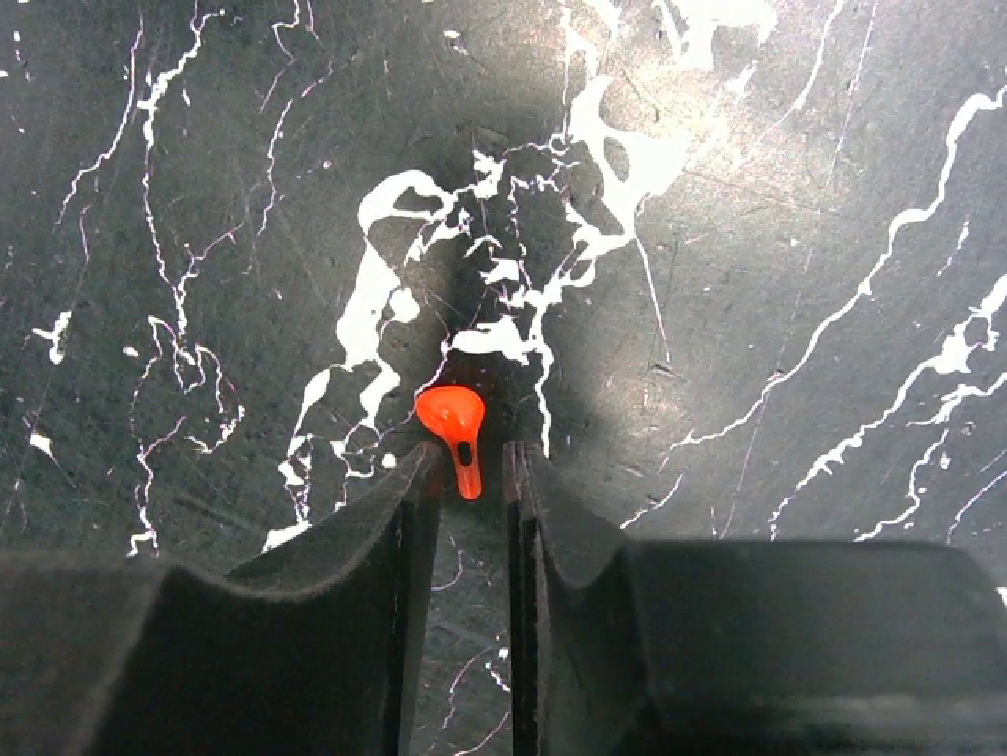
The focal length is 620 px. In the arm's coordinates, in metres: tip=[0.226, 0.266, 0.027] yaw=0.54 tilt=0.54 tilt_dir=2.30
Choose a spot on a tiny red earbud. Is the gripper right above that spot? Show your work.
Tiny red earbud: at (453, 418)
Going straight down, the gripper lands at: (473, 446)
Gap right in the image ~ -0.005 m
Gap up in the image ~ 0.008 m
Image right, in the arm's axes = (cos(yaw), sin(yaw)) = (cos(0.54), sin(0.54)) = (0.858, 0.514)
Image up, in the arm's axes = (-sin(yaw), cos(yaw)) = (-0.514, 0.858)
Move = gap right * image right + gap up * image up = -0.005 * (0.858, 0.514) + 0.008 * (-0.514, 0.858) = (-0.008, 0.004) m
Target = tip + move = (0.226, 0.266) + (-0.008, 0.004) = (0.218, 0.270) m
Distance to move = sqrt((-0.008)**2 + 0.004**2) = 0.009 m
Lined up (within 0.02 m)? 0.009 < 0.02, so yes
